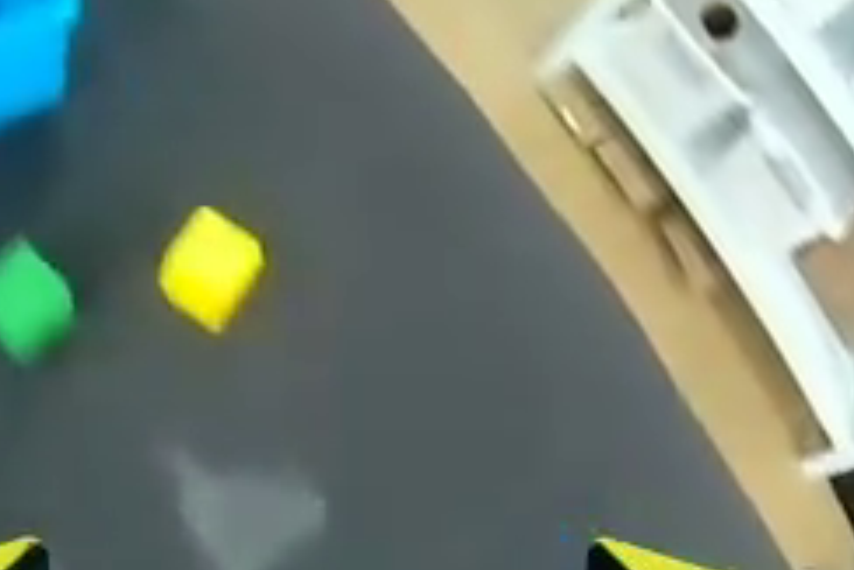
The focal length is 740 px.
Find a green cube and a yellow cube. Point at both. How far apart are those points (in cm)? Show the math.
Green cube: pixel (22, 298), depth: about 27.4 cm
Yellow cube: pixel (208, 267), depth: about 30.5 cm
Offset in the image plane: about 7.2 cm
Depth offset = 30.5 - 27.4 = 3.1 cm
Straight-line distance = sqrt(offset in the image plane^2 + depth offset^2) = sqrt(7.2^2 + 3.1^2) = 7.8 cm
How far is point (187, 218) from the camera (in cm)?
34.1
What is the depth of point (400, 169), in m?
0.395
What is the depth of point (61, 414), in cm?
28.7
